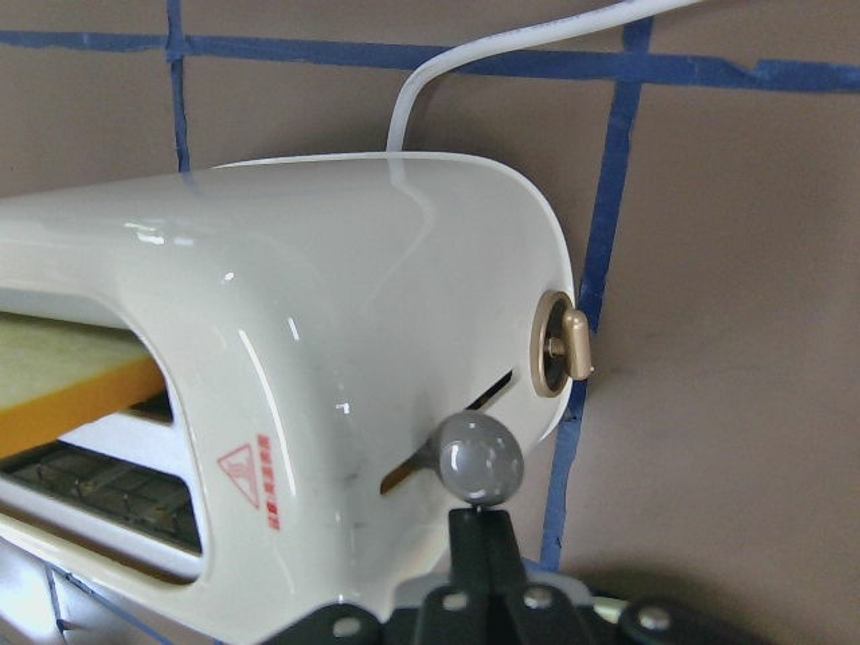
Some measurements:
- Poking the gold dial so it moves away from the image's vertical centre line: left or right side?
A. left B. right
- A
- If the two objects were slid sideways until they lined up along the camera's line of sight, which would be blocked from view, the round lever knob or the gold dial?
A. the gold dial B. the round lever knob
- A
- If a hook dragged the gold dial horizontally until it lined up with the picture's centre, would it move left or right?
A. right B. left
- B
